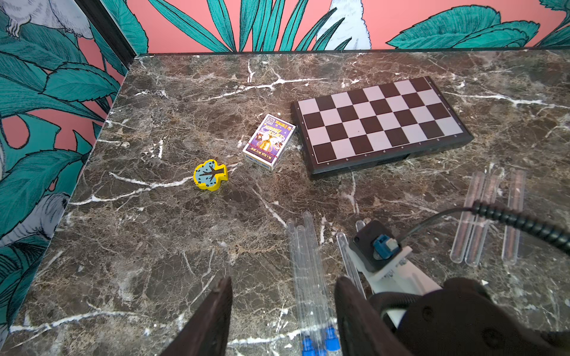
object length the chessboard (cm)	27.9
